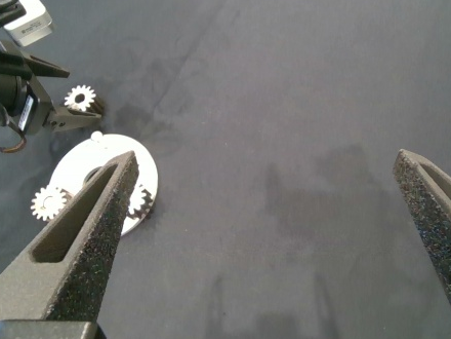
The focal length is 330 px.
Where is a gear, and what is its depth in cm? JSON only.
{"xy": [51, 197], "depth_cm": 40.7}
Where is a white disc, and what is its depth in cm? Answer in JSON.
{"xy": [92, 153], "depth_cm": 42.5}
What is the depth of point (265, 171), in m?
0.404
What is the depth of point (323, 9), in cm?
48.5
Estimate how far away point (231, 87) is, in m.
0.452
